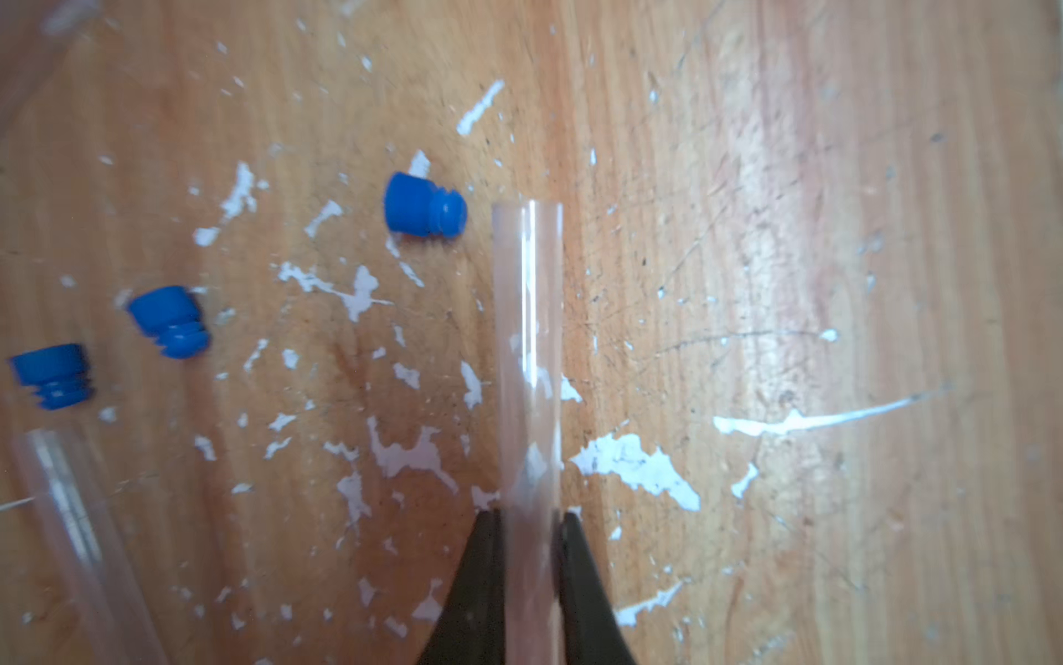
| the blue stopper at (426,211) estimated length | 23 millimetres |
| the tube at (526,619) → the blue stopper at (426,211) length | 107 millimetres |
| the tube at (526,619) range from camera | 98 millimetres |
